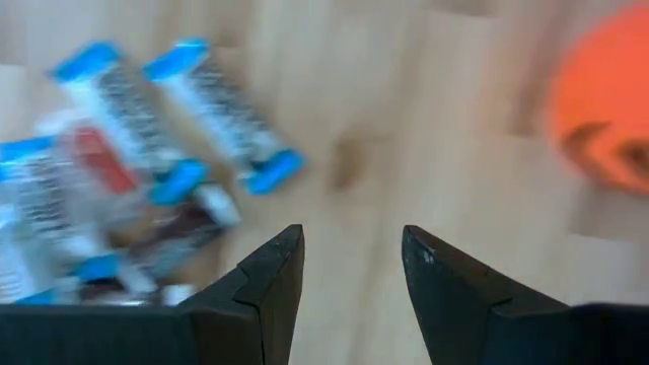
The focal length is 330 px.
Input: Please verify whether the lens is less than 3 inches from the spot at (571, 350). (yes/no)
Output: Yes.
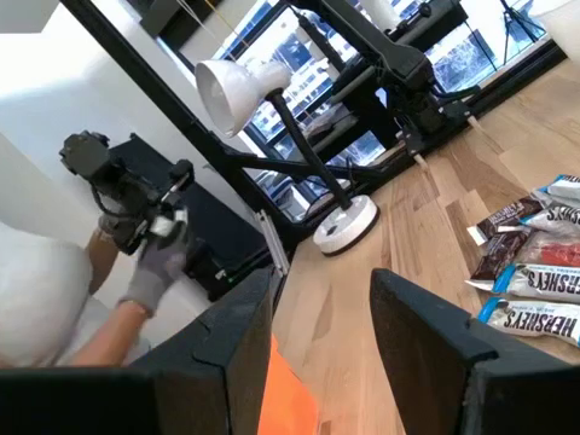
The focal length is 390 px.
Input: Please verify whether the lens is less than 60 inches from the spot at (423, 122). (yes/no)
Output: Yes.
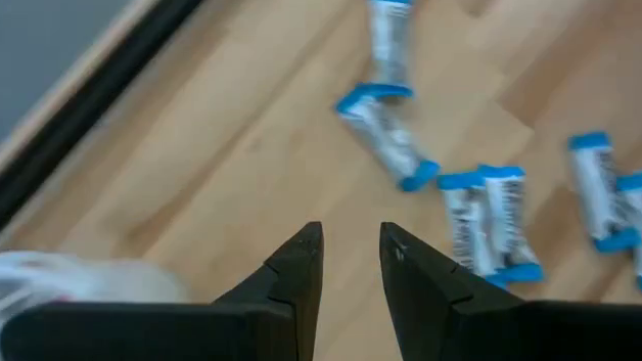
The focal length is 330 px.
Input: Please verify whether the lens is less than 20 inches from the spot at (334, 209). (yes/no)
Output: Yes.
